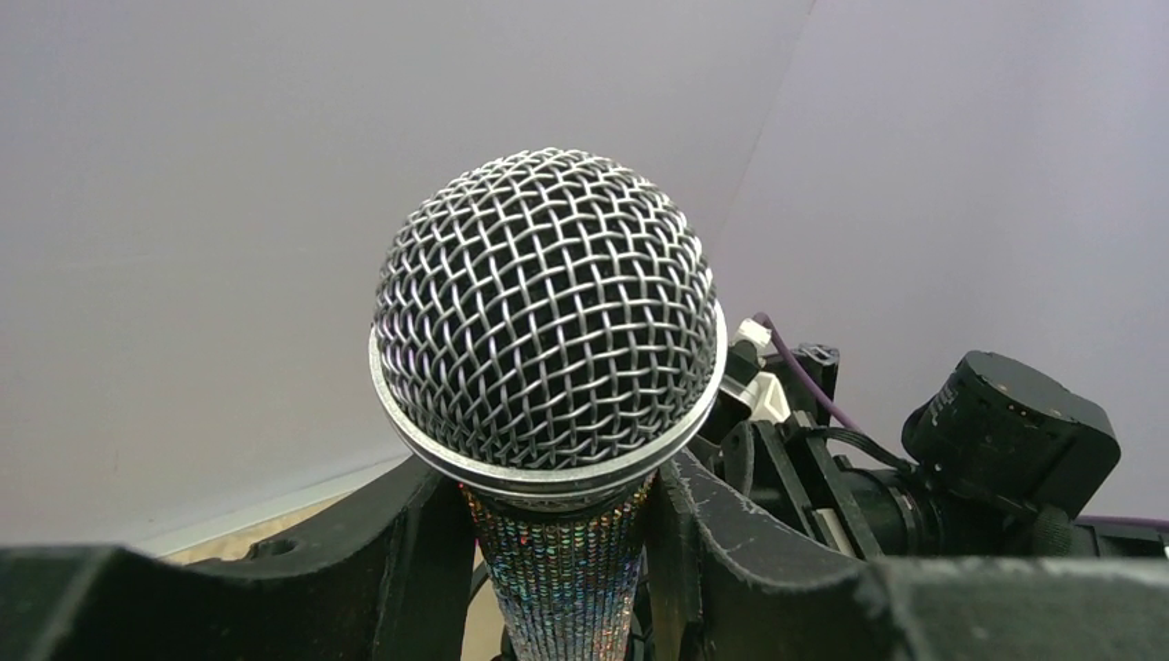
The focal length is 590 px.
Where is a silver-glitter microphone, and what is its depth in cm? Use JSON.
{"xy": [549, 333], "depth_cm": 8.1}
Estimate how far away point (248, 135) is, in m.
0.382
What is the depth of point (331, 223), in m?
0.454
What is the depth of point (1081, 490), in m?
0.256
